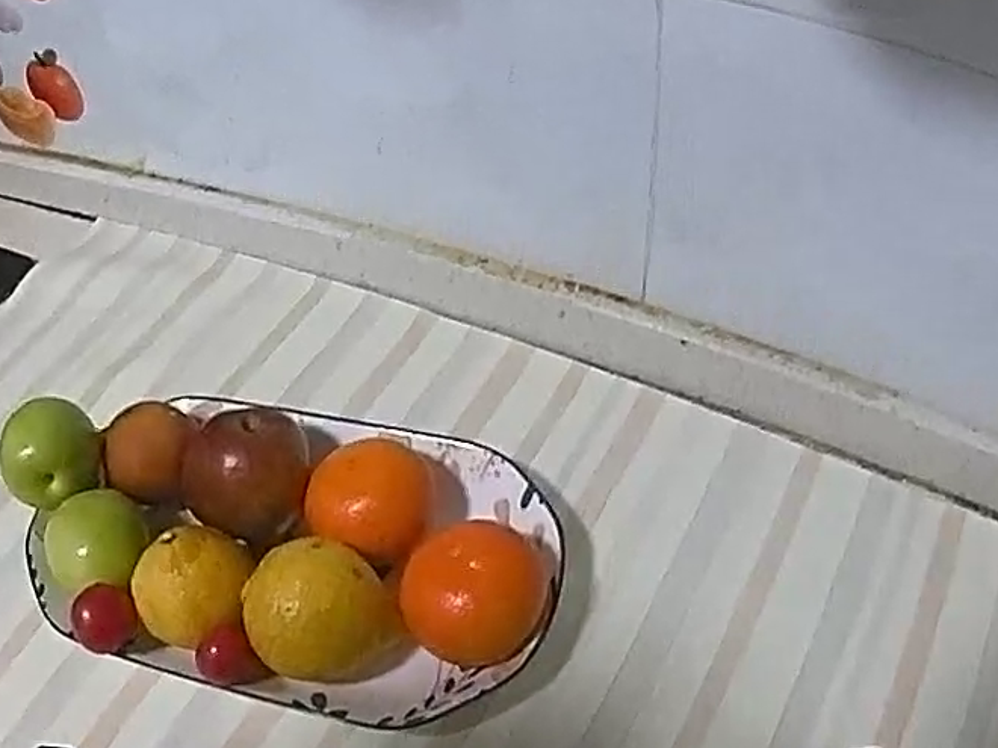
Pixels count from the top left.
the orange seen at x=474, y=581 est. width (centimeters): 6.0
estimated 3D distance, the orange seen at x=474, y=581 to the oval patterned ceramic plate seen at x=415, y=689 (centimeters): 6.0
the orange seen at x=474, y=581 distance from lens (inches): 14.6
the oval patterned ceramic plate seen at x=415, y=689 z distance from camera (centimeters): 39.4
